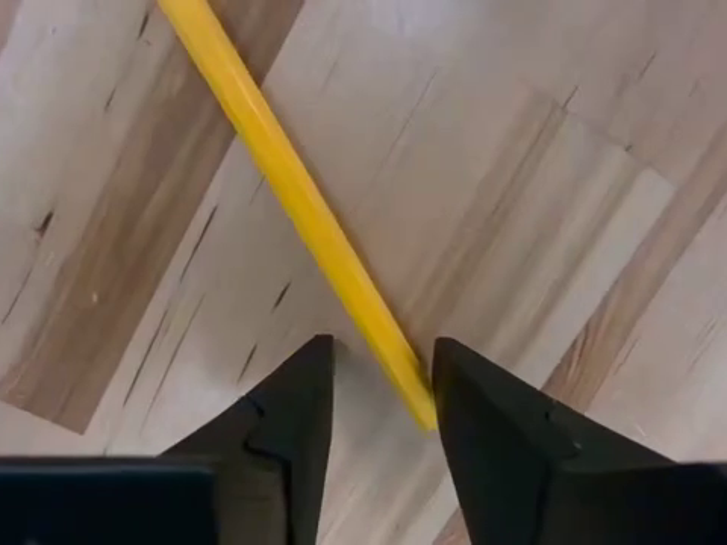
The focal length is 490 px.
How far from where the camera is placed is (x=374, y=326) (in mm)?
105

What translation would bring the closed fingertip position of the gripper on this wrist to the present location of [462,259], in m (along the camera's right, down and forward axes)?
(0.016, -0.023, -0.001)

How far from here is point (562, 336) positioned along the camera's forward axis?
0.116 meters

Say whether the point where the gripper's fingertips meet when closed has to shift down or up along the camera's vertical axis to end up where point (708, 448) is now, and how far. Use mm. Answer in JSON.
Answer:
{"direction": "down", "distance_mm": 26}

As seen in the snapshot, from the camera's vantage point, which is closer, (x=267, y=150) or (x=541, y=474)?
(x=541, y=474)

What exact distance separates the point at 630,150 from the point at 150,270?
10.5cm

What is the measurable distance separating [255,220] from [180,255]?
0.017 meters

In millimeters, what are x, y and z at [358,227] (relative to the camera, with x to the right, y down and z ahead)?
(-1, -9, 104)

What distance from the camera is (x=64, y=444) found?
0.109 meters

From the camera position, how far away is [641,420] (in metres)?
0.124

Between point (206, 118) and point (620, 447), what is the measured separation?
0.088 metres

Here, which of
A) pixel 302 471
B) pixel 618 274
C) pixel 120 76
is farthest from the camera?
pixel 618 274

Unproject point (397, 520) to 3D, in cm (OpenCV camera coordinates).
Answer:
(0.9, 6.3, 12.4)

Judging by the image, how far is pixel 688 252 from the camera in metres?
0.114

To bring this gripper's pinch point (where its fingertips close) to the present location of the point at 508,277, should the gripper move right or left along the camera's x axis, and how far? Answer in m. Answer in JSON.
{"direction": "right", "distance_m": 0.026}

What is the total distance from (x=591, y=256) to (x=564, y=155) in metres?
0.024

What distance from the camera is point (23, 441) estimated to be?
0.108m

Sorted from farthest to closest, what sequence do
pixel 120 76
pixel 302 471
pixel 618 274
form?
1. pixel 618 274
2. pixel 120 76
3. pixel 302 471

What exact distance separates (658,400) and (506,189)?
68 mm

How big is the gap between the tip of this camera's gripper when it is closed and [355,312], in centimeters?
1.5

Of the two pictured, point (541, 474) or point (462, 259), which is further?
point (462, 259)

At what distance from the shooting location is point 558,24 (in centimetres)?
9.9

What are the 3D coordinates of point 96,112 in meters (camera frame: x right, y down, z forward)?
(-0.052, -0.031, 0.092)

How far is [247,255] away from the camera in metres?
0.103

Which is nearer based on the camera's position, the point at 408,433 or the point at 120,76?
the point at 120,76

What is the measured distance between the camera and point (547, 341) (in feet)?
0.380

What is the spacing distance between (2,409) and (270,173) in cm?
8.1
